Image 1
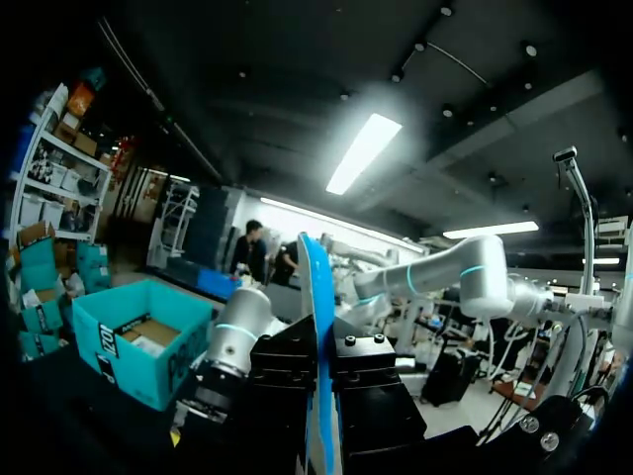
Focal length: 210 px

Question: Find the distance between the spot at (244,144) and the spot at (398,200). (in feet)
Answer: 10.6

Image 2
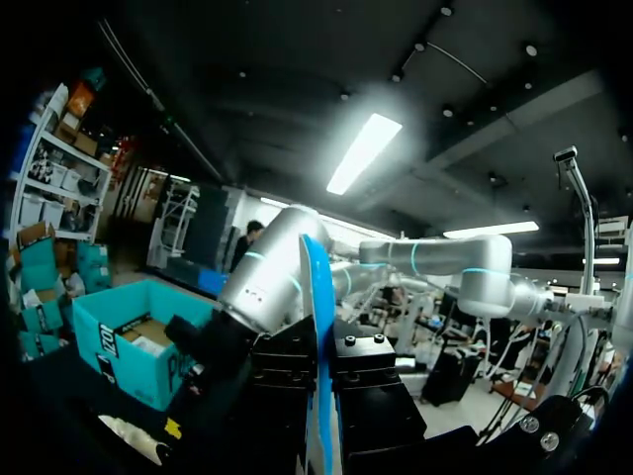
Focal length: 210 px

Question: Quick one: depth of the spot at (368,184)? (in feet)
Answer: 12.1

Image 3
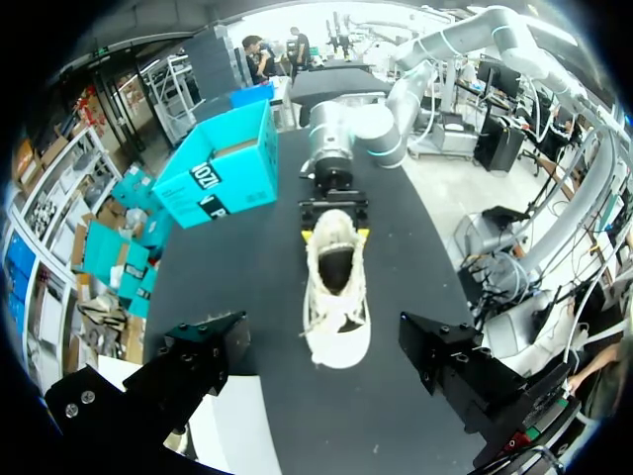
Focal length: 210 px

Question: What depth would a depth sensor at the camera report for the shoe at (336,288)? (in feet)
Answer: 0.9

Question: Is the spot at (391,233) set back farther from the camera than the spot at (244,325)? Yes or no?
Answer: Yes

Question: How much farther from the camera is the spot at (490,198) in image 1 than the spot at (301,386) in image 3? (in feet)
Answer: 7.5

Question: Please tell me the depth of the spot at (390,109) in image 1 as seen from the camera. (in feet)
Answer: 6.1

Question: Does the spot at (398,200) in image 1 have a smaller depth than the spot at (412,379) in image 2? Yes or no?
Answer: No

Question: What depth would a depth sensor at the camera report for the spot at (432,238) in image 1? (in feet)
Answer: 14.8

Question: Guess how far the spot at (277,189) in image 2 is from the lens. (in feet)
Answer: 15.1

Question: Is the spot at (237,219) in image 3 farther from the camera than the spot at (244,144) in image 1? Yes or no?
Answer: No

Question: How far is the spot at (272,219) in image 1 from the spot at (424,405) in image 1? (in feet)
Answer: 14.7

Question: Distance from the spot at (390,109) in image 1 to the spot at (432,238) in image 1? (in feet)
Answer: 11.5

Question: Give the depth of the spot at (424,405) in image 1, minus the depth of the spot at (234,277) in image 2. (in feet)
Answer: 3.8

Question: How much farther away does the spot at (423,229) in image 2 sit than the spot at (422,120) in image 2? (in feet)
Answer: 9.6

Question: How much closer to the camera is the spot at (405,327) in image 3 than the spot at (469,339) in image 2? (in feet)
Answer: 5.3

